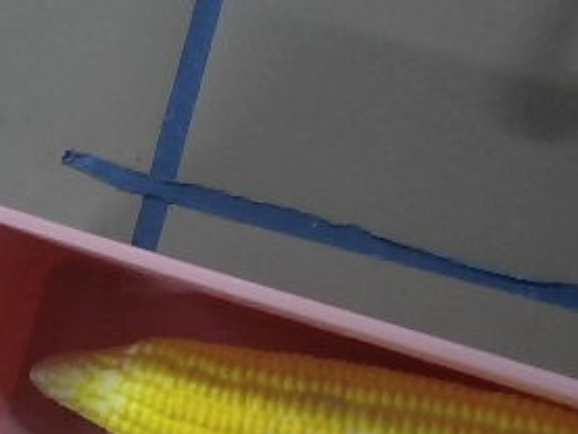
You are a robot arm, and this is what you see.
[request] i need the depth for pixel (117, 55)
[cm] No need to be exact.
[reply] Approximately 35 cm.
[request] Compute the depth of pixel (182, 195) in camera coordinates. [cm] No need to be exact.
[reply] About 35 cm.
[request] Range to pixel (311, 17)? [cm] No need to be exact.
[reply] Estimated at 35 cm.
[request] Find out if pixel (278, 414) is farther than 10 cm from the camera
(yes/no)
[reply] yes
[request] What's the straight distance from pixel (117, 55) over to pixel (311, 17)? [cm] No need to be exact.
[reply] It comes to 7 cm.
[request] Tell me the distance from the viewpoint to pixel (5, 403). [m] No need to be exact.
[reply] It's roughly 0.34 m from the lens.
